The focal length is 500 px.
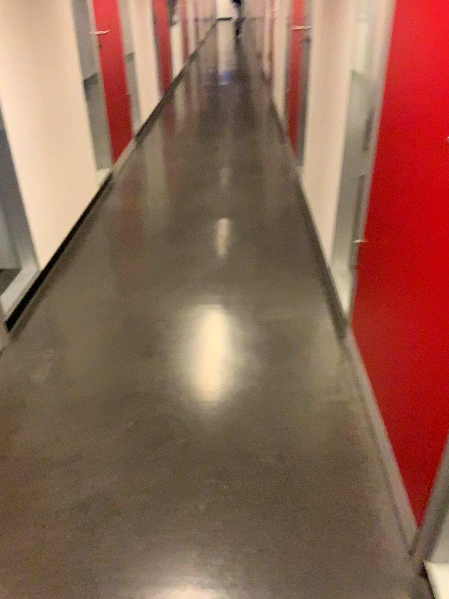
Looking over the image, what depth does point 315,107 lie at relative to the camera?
2.58 meters

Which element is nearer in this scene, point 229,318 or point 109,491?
point 109,491

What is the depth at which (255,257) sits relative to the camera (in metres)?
2.93

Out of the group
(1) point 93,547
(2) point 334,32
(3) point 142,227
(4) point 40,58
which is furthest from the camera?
(3) point 142,227

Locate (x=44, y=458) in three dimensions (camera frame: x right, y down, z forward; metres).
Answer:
(-0.60, 0.55, 1.66)

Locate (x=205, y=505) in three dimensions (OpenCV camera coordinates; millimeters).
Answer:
(-53, 638, 1500)

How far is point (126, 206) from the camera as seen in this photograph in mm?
3676

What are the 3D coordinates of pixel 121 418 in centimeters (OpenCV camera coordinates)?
(-37, 46, 182)

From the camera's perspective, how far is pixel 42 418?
5.97ft

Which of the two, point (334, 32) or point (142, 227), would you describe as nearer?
point (334, 32)

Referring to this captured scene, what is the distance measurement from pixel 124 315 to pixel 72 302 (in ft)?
1.02

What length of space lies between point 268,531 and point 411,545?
0.38 metres

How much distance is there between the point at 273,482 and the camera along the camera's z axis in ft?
5.15

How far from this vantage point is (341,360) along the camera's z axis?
2.06m

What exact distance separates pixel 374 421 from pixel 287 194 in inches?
96.6

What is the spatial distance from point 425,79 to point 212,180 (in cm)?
306

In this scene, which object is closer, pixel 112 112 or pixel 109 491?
pixel 109 491

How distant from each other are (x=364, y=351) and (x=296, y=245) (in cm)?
140

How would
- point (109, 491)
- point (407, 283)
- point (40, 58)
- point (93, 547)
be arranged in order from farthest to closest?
point (40, 58) > point (109, 491) > point (93, 547) > point (407, 283)

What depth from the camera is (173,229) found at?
129 inches

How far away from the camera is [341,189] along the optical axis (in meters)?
2.02

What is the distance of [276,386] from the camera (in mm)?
1964

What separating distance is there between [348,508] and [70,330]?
4.71 feet
